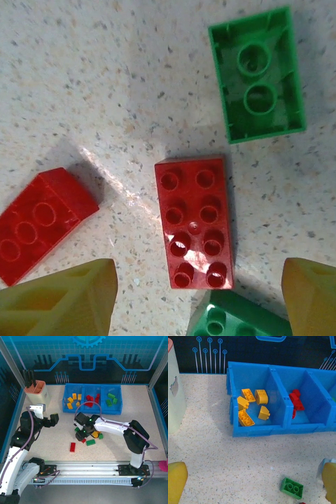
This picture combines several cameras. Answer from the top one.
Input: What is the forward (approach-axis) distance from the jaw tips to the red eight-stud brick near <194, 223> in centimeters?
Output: 3.7 cm
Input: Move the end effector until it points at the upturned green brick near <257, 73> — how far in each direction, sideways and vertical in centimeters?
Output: Right by 2.3 cm; up by 5.9 cm
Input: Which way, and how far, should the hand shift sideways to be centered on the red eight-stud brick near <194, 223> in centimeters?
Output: Left by 0.2 cm
